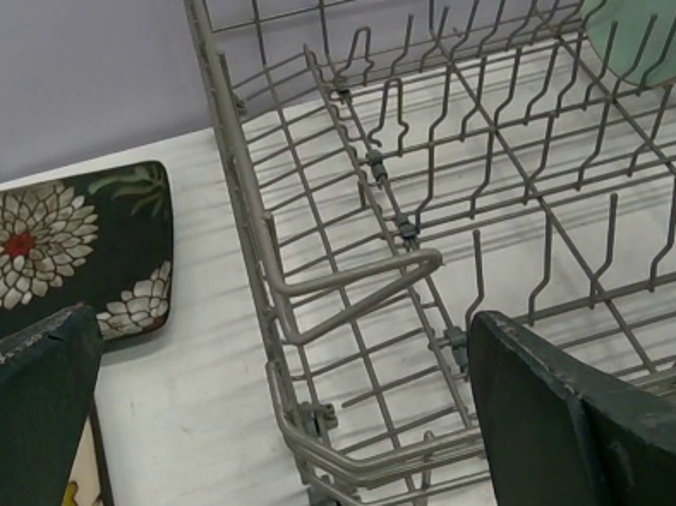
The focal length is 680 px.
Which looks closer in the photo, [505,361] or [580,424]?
[580,424]

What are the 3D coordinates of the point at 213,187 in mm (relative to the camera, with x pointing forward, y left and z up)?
(617, 115, 60)

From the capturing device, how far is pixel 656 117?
0.603 meters

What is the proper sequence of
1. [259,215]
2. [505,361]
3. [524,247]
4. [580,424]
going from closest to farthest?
[580,424] < [505,361] < [259,215] < [524,247]

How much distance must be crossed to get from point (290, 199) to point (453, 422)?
0.234m

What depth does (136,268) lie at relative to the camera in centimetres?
55.2

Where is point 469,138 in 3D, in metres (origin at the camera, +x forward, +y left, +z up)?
(0.613, -0.118, 0.104)

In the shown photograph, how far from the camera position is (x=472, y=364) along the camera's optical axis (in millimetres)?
147

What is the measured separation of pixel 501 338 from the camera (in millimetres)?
126

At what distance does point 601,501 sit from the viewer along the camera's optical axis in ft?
0.275

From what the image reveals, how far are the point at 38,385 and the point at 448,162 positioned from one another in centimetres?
51.4

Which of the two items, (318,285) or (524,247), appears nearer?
(318,285)

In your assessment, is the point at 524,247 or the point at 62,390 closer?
the point at 62,390

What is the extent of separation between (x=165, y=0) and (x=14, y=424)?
538 millimetres

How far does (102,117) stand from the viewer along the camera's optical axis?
25.06 inches

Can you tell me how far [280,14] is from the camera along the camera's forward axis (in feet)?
2.025

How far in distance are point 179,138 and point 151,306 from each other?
21.4 centimetres

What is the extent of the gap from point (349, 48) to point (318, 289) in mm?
470

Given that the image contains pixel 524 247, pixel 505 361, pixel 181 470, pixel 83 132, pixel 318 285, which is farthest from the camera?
pixel 83 132

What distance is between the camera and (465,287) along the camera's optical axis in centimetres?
51.5

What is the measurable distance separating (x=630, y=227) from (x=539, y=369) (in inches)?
18.80

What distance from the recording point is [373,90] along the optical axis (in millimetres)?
661

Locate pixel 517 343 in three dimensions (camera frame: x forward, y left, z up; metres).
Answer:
(0.118, -0.031, -0.016)
